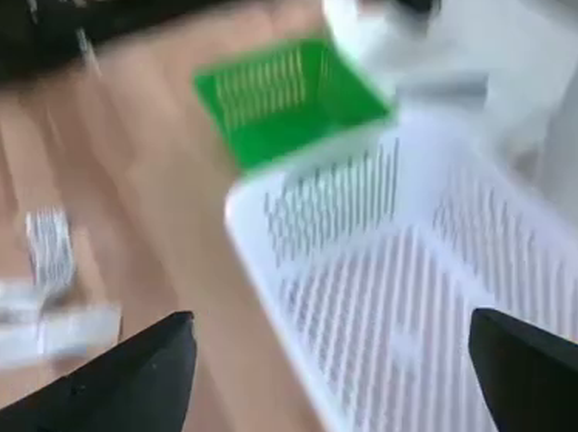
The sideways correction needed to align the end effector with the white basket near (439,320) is 8.1cm to the right.
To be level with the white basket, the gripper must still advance 18.0cm.
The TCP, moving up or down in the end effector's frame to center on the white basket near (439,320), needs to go 10.0cm down.
